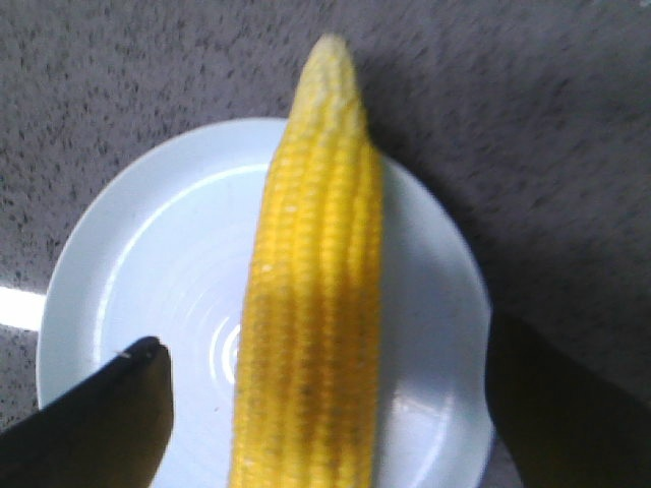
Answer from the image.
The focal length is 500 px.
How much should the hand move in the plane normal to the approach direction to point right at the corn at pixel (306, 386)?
0.008 meters to the left, then 0.022 meters down
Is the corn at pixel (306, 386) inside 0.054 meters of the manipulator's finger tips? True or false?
true
